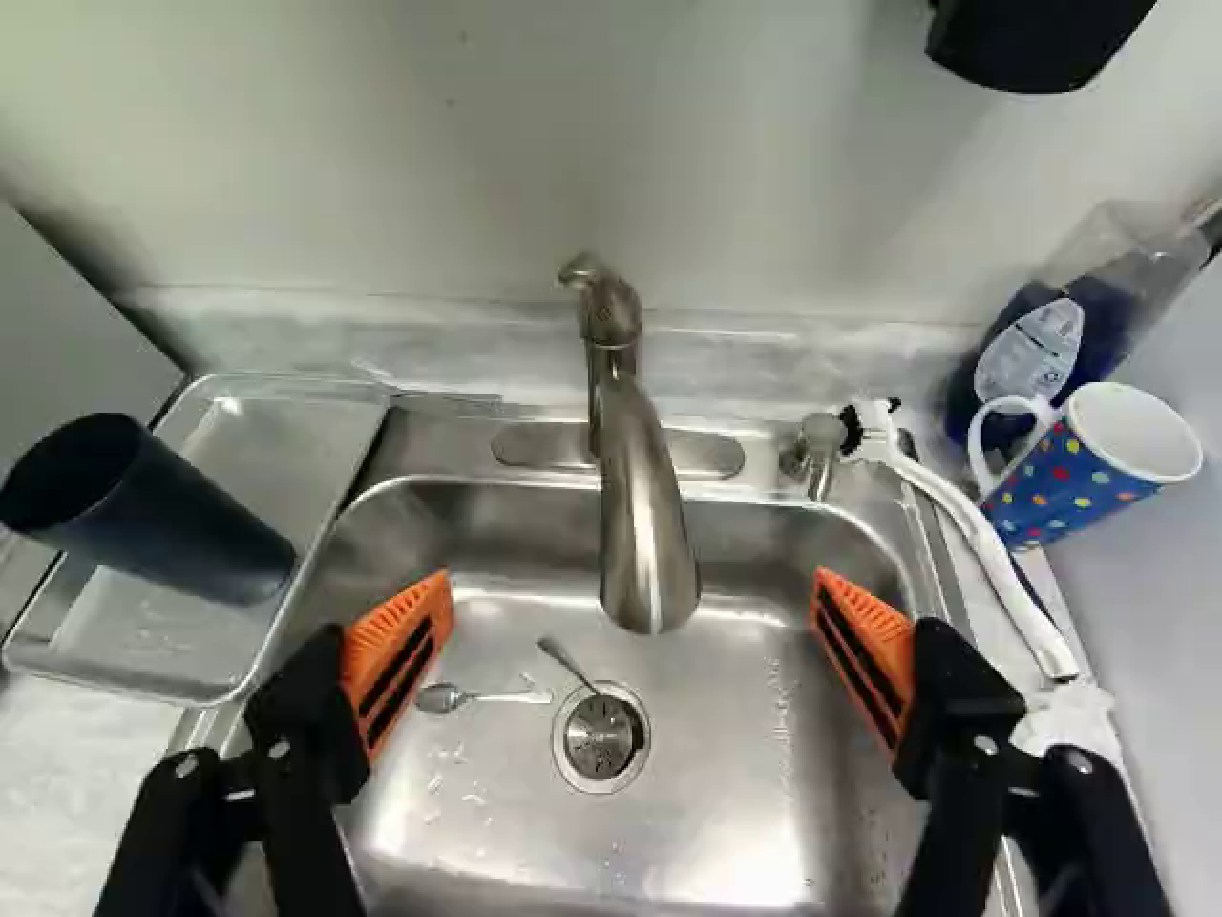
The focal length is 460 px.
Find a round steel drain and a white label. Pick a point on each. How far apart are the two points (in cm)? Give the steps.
Round steel drain: pixel (600, 730), depth ≈ 51.6 cm
White label: pixel (1028, 362), depth ≈ 35.7 cm
Gap in the image plane ≈ 51.6 cm
Depth gap = 51.6 − 35.7 = 15.9 cm
Distance = √(gap in the image plane² + depth gap²) = √(51.6² + 15.9²) = 54.0 cm
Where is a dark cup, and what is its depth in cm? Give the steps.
Pixel: (163, 543)
Opposite edges: (130, 572), (173, 454)
Apparent span = √((173 − 130)² + (572 − 454)²) = 126 px
Physical span ≈ 8.4 cm
Distance from the camera = focal length × physical span ÷ apparent span = 460 × 8.4 ÷ 126 = 30.7 cm
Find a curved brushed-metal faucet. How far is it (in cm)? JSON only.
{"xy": [652, 577], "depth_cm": 20.9}
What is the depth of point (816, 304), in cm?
44.1
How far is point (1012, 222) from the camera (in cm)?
35.9
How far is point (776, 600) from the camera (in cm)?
55.8
